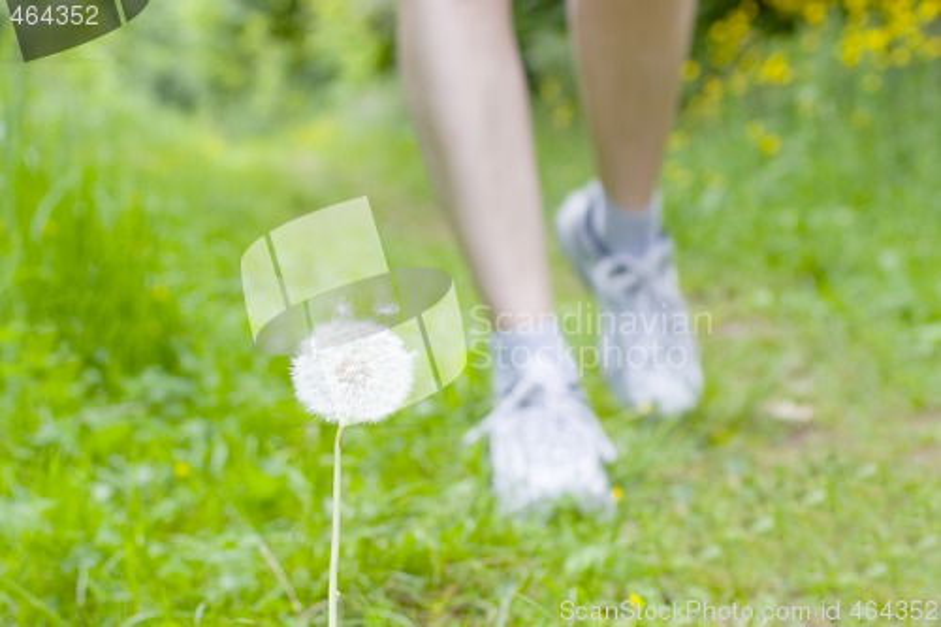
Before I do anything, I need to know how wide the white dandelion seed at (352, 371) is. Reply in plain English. My estimate is 1.7 inches.
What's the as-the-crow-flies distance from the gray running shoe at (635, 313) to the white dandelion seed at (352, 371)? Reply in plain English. Somewhere around 26.4 inches.
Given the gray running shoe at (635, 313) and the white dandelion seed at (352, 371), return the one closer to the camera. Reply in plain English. Closer: the white dandelion seed
